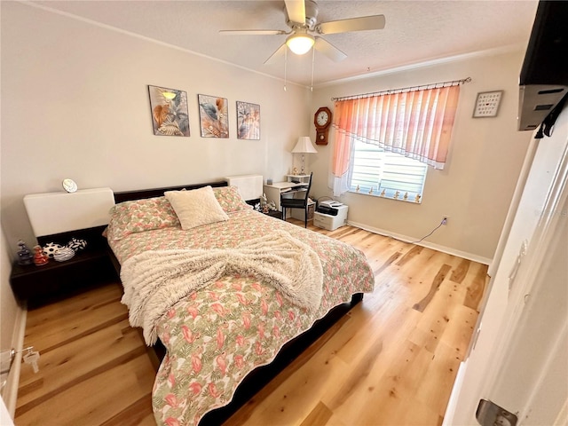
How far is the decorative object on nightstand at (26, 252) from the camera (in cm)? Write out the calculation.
Opposite edges: (21, 240), (23, 265)
True size ~ 21.7 cm
Size in pixels = sqrt((23 - 21)**2 + (265 - 240)**2) = 25 px
Focal length ~ 220 px
Depth = focal length * true size / size in pixels = 220 * 21.7 / 25 = 191.0 cm
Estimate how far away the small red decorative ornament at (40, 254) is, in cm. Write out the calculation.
Opposite edges: (38, 245), (38, 266)
True size ~ 18.3 cm
Size in pixels = 266 - 245 = 21 px
Depth = focal length * true size / size in pixels = 220 * 18.3 / 21 = 191.7 cm
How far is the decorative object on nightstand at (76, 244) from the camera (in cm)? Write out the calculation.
Opposite edges: (66, 245), (87, 245)
True size ~ 20.8 cm
Size in pixels = 87 - 66 = 21 px
Depth = focal length * true size / size in pixels = 220 * 20.8 / 21 = 217.9 cm
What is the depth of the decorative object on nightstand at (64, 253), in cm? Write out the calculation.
Opposite edges: (53, 257), (74, 251)
True size ~ 20.2 cm
Size in pixels = sqrt((74 - 53)**2 + (257 - 251)**2) = 22 px
Depth = focal length * true size / size in pixels = 220 * 20.2 / 22 = 202.0 cm
